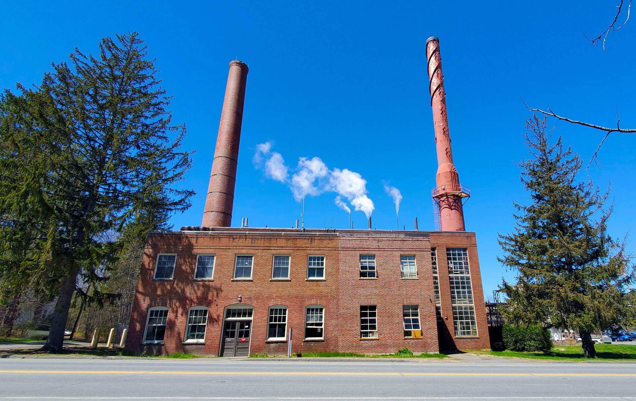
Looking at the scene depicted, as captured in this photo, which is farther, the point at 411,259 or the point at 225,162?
the point at 225,162

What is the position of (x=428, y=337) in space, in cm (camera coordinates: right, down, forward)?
(658, 811, 1841)

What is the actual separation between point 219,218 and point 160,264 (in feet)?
29.1

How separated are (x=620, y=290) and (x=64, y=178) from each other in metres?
33.1

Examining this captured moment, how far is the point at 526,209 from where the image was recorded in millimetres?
21141

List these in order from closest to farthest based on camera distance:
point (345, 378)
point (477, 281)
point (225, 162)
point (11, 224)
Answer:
1. point (345, 378)
2. point (11, 224)
3. point (477, 281)
4. point (225, 162)

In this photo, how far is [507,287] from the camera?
20656mm

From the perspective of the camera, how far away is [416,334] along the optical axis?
18.3m

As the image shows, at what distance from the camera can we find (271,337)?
18062 mm

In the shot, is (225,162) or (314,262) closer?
(314,262)

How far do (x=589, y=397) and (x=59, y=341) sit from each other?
76.1ft

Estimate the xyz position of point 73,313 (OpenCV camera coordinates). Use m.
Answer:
(-25.77, 11.88, 32.75)

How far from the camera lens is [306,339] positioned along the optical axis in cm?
1802

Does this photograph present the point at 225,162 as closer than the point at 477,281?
No

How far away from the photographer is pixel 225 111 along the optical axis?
108 ft

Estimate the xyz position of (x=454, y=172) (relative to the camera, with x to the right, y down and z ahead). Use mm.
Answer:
(12533, -2552, 28609)

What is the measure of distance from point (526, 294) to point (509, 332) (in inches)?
207

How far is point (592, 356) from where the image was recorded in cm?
1831

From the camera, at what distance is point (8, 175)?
16.8 meters

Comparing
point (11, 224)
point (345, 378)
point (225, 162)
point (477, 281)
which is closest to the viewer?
point (345, 378)

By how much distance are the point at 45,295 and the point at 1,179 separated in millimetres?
6899

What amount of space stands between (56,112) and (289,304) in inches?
698

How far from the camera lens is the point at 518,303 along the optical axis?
19.7 metres
